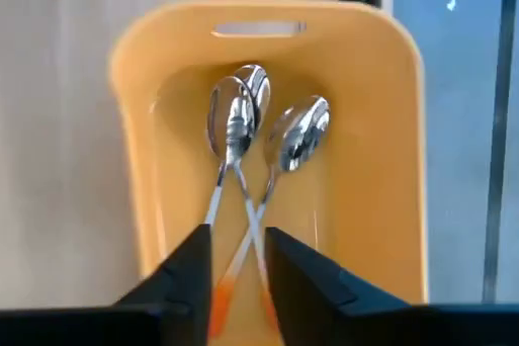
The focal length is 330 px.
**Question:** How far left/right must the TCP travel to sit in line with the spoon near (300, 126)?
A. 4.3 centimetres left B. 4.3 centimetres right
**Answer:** B

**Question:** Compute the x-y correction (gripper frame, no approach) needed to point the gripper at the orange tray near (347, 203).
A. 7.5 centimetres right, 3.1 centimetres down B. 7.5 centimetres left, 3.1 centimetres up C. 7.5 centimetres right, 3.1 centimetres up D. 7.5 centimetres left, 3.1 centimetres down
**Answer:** A

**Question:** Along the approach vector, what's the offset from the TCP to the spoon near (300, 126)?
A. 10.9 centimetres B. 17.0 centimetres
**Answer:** A

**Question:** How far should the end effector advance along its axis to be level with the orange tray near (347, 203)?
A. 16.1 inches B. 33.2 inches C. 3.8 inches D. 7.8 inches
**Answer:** C

